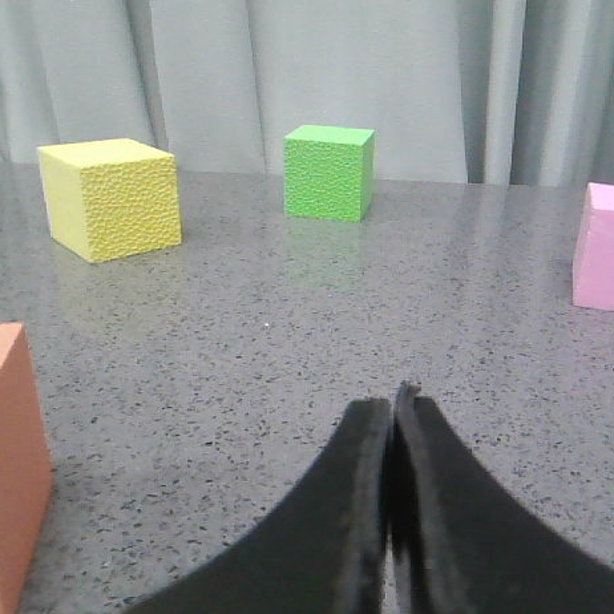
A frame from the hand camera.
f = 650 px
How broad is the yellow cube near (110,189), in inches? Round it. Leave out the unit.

3

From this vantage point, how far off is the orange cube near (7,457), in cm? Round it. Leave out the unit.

18

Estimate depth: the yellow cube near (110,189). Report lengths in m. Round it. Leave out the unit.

0.39

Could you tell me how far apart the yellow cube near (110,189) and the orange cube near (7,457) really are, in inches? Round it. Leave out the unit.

10

